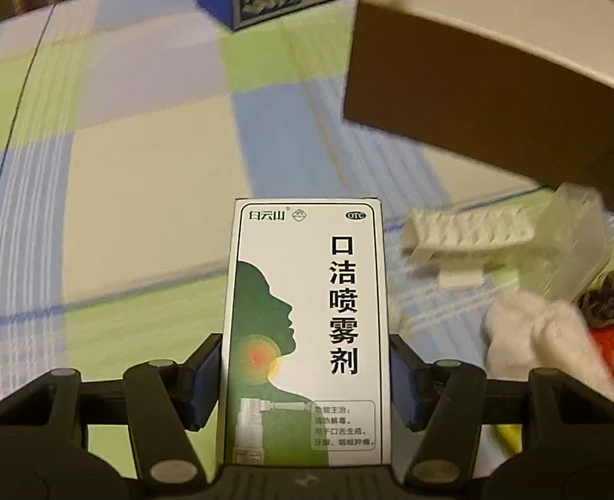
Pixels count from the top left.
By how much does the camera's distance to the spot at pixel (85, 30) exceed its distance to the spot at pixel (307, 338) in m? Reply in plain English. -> Roughly 0.250 metres farther from the camera.
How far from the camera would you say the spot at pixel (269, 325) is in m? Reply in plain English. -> The camera is 0.125 metres from the spot at pixel (269, 325).
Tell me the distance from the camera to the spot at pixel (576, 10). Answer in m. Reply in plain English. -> It's 0.339 metres away.
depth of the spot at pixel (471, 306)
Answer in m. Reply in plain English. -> I'd say 0.246 metres.
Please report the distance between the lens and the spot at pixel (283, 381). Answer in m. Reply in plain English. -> About 0.118 metres from the camera.
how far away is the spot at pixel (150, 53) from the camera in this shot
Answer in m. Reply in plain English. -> The spot at pixel (150, 53) sits about 0.352 metres away.
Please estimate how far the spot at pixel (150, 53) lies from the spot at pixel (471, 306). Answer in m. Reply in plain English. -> Somewhere around 0.327 metres.
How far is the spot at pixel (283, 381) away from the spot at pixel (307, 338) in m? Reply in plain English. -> I'd say 0.013 metres.
